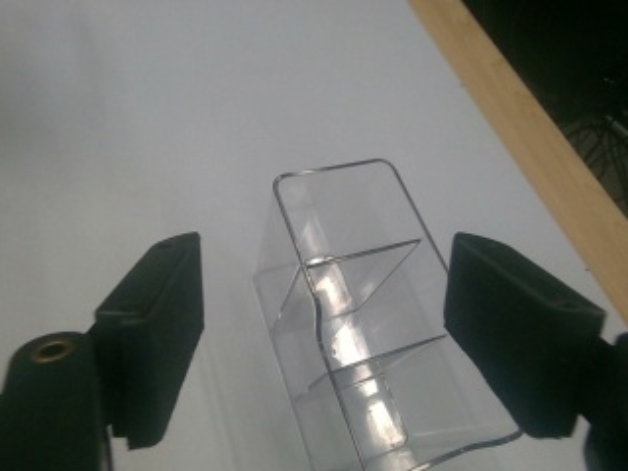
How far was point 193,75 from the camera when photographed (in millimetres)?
350

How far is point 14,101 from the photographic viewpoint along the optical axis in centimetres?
29.7

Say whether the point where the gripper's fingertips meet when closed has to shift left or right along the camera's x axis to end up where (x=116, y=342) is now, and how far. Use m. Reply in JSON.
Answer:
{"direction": "left", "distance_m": 0.030}

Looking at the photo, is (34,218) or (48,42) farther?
(48,42)

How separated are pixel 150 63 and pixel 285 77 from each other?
0.115 meters

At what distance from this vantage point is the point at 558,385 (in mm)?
73

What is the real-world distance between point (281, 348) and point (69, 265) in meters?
0.139

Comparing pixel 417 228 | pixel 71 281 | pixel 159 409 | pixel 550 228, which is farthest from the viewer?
pixel 550 228

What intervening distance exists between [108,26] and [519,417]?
16.10 inches

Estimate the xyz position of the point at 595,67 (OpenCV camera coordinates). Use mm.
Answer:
(864, -518, 1382)

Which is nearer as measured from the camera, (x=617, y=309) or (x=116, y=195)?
(x=116, y=195)

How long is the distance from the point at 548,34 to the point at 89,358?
1.723 meters

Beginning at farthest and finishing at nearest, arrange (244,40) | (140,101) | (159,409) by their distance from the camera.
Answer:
(244,40)
(140,101)
(159,409)

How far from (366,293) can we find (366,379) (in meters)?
0.052

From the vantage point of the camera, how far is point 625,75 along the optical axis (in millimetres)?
1505

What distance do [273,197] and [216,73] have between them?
217 millimetres

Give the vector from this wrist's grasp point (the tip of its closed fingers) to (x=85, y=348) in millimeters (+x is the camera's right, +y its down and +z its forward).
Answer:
(-34, 11, -50)

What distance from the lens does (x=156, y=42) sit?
0.358 meters

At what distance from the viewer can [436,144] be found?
375 millimetres

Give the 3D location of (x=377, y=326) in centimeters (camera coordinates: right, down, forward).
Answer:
(4.0, 5.8, 27.6)

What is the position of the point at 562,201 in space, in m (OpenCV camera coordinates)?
(0.223, -0.031, 0.403)

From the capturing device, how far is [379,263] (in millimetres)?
208

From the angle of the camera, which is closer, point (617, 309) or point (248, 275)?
point (248, 275)

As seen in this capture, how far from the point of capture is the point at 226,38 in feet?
1.248

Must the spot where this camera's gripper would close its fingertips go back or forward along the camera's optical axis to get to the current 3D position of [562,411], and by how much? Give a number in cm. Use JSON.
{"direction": "back", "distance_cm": 3.9}

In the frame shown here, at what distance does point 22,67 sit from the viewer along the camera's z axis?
12.33 inches

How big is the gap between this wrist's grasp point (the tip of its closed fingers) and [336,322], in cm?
16.6
